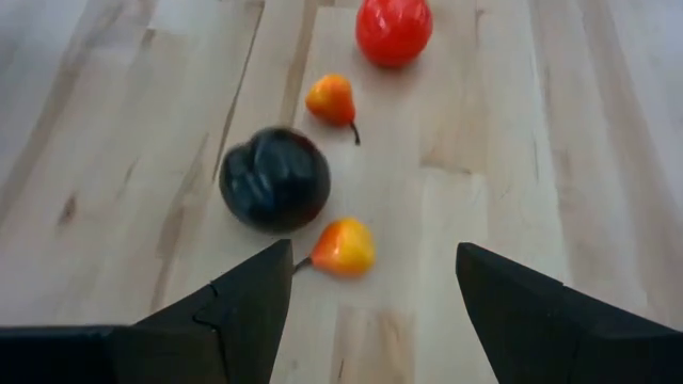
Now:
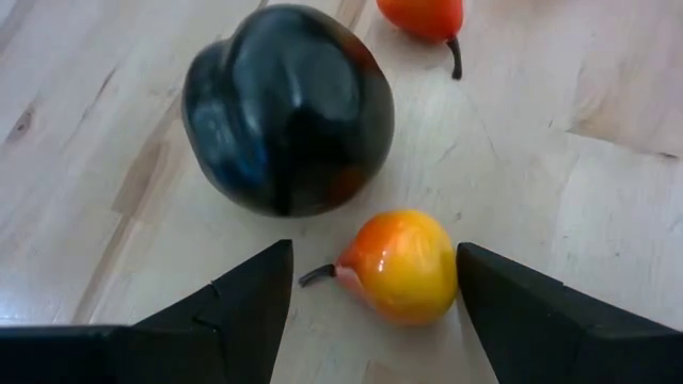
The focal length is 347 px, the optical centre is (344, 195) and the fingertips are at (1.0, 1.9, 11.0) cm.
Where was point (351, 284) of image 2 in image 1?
[321, 263]
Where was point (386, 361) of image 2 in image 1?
[346, 298]
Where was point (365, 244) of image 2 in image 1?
[326, 239]
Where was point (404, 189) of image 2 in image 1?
[340, 208]
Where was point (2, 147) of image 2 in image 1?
[57, 228]
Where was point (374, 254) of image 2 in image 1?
[332, 243]
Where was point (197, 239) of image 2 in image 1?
[223, 261]
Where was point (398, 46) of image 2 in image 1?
[322, 129]
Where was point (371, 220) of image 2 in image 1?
[327, 226]
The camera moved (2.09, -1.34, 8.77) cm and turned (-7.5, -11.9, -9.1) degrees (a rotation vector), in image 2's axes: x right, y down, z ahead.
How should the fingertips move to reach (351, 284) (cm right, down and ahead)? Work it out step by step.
Same point in image 1: (321, 263)
Lens distortion: small
Corrected for the turn = (321, 263) rotated by (7.5, 11.9, 9.1) degrees = (386, 218)
Shift in y = 218 − 284 = -66 px
Pixels from centre = 218 − 195 = 23 px
Depth = (focal length × move down − pixels from centre × move ahead) / shift = (347 × (-1.34) − 23 × 8.77) / (-66) = (-464.98 − 201.71) / (-66) = -666.69 / (-66) = 10.1 cm
Right of the camera = (x − centre x) × depth / focal length = (351 − 344) × 10.1 / 347 = 0.2 cm
Down from the camera = (y − centre y) × depth / focal length = (284 − 195) × 10.1 / 347 = 2.6 cm
From the fingertips = (right, down, depth) − fingertips = (0.2, 2.6, 10.1) − (1.0, 1.9, 11.0) = (-0.8, 0.7, -0.9) cm
Would the fingertips close on that exact spot? yes
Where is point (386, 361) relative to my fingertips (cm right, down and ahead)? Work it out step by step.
Same point in image 1: (346, 298)
Lens distortion: small
Corrected for the turn = (346, 298) rotated by (7.5, 11.9, 9.1) degrees = (405, 256)
Shift in y = 256 − 361 = -105 px
Pixels from centre = 256 − 195 = 61 px
Depth = (focal length × move down − pixels from centre × move ahead) / shift = (347 × (-1.34) − 61 × 8.77) / (-105) = (-464.98 − 534.97) / (-105) = -999.95 / (-105) = 9.5 cm
Right of the camera = (x − centre x) × depth / focal length = (386 − 344) × 9.5 / 347 = 1.1 cm
Down from the camera = (y − centre y) × depth / focal length = (361 − 195) × 9.5 / 347 = 4.5 cm
From the fingertips = (right, down, depth) − fingertips = (1.1, 4.5, 9.5) − (1.0, 1.9, 11.0) = (0.1, 2.6, -1.5) cm
Would the fingertips close on that exact spot? no
